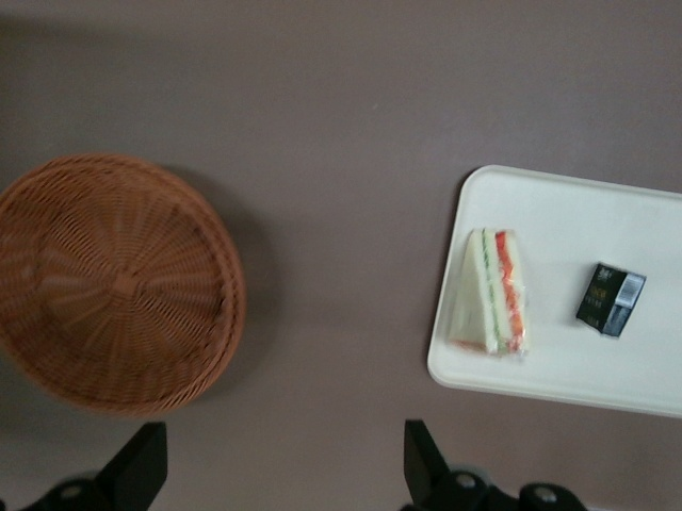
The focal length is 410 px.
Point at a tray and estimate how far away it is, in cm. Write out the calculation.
Location: (571, 223)
Edges: (552, 399), (582, 178)
Apparent size = sqrt((582 - 552)**2 + (399 - 178)**2) = 223 px
Real size ~ 27.1 cm
Depth = focal length * real size / apparent size = 410 * 27.1 / 223 = 49.8 cm
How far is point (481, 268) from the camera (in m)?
0.480
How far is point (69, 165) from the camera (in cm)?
42.2
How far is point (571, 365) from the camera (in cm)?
50.7
